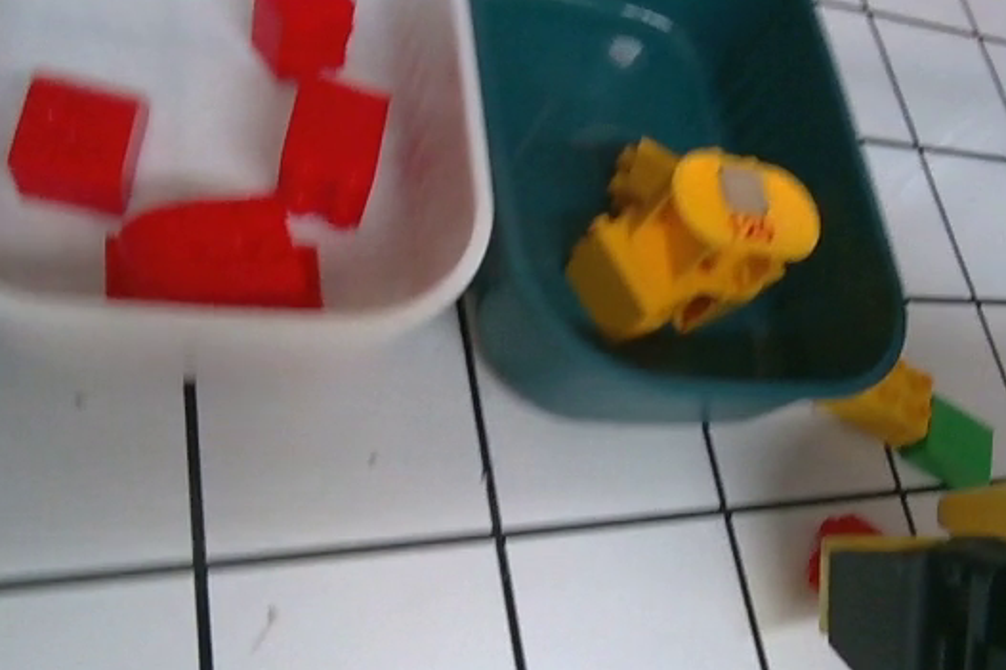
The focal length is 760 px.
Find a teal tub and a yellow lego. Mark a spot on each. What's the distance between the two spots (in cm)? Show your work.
Teal tub: pixel (590, 67), depth ≈ 35.6 cm
Yellow lego: pixel (705, 226), depth ≈ 26.0 cm
Offset in the image plane ≈ 10.7 cm
Depth offset = 35.6 - 26.0 = 9.6 cm
Distance = sqrt(offset in the image plane^2 + depth offset^2) = sqrt(10.7^2 + 9.6^2) = 14.4 cm
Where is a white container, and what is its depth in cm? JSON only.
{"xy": [18, 262], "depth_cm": 23.9}
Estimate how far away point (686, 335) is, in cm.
32.4
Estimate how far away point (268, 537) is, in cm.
24.2
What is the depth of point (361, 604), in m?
0.246
